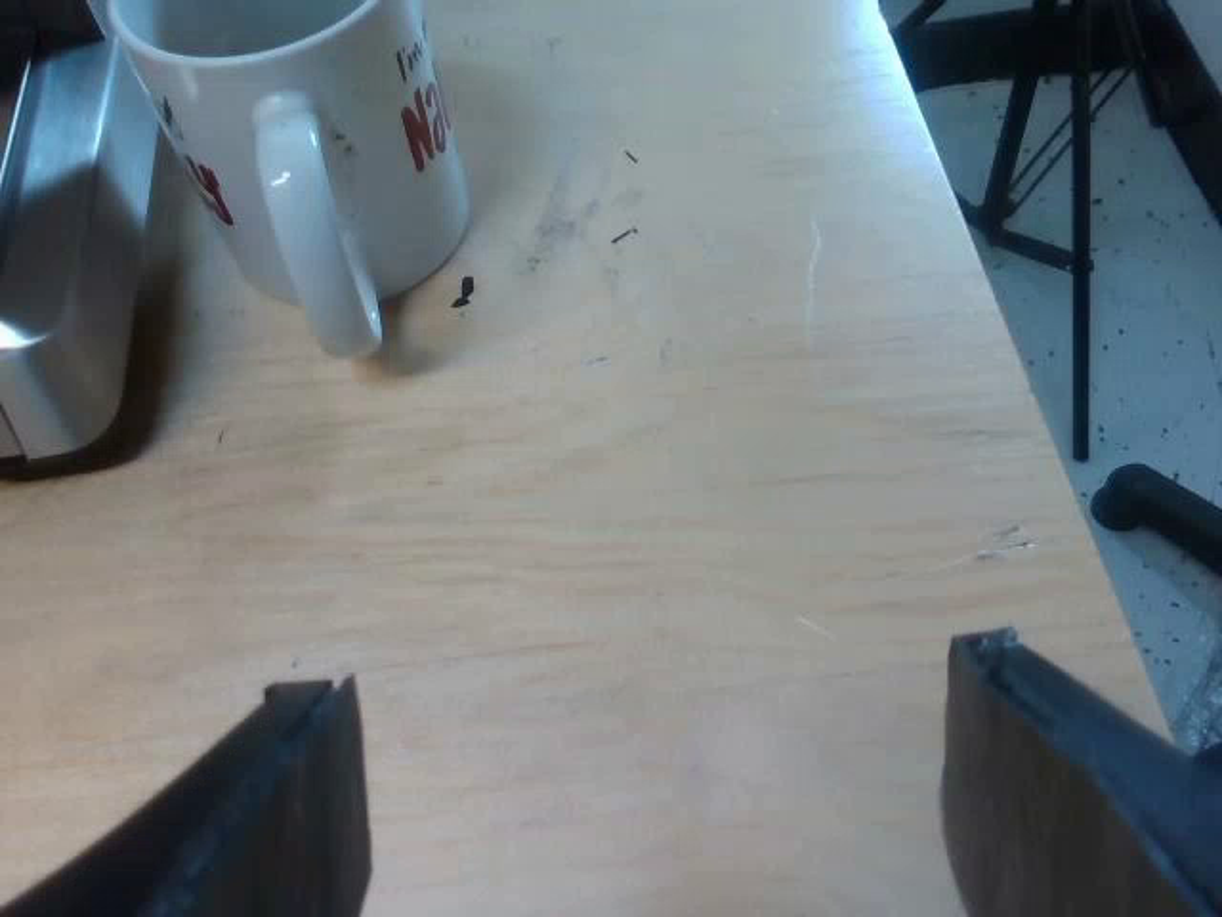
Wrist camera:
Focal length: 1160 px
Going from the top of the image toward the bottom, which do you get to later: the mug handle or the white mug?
the mug handle
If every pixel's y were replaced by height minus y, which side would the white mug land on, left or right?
left
